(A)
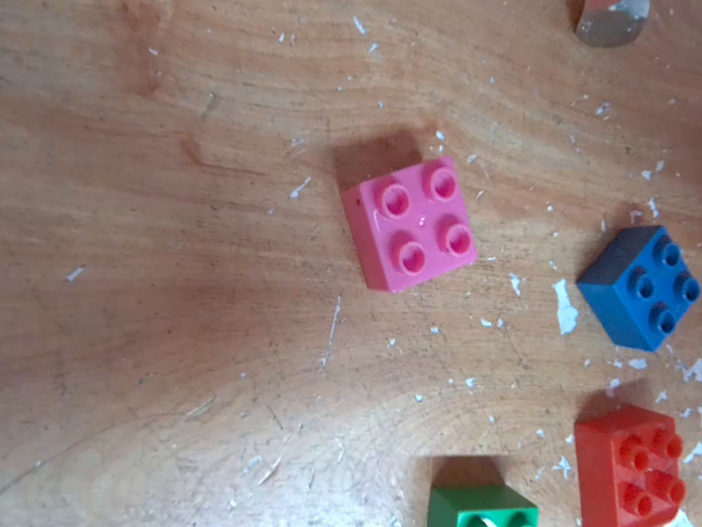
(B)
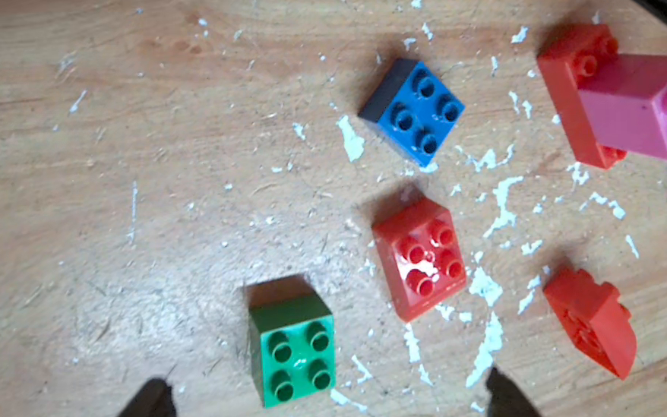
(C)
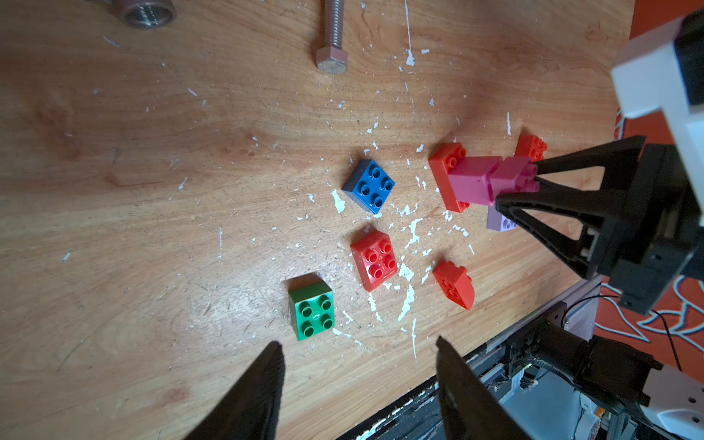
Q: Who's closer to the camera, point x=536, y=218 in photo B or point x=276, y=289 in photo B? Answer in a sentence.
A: I'd say point x=276, y=289 in photo B.
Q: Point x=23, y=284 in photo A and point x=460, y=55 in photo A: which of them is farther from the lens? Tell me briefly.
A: Probably point x=460, y=55 in photo A.
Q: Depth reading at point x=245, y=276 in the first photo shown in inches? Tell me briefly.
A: Somewhere near 6.0 inches.
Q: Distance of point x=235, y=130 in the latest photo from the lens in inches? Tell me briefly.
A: 6.5 inches from the camera.
